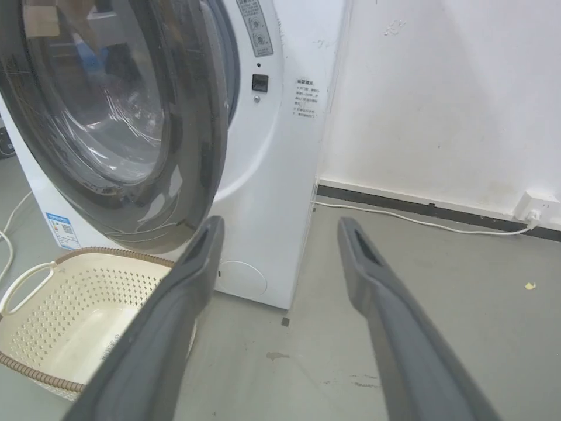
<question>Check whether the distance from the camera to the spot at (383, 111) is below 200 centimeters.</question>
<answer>yep</answer>
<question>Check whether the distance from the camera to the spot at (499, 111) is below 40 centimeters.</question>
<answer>nope</answer>
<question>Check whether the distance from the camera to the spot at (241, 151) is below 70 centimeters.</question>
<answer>yep</answer>
